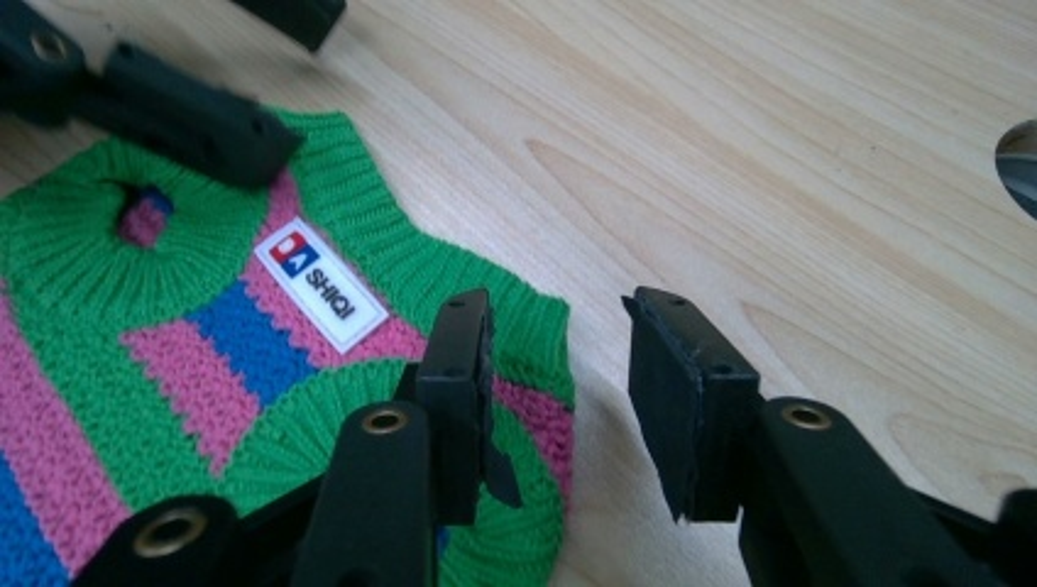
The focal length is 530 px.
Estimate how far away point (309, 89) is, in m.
0.172
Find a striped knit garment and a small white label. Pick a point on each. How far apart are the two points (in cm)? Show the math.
Striped knit garment: at (182, 392), depth ≈ 11.8 cm
Small white label: at (321, 287), depth ≈ 12.8 cm
Difference across the image ≈ 3.6 cm
Depth difference = 12.8 - 11.8 = 1.0 cm
Straight-line distance = √(difference across the image² + depth difference²) = √(3.6² + 1.0²) = 3.7 cm
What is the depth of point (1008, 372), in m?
0.124
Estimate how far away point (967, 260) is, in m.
0.138
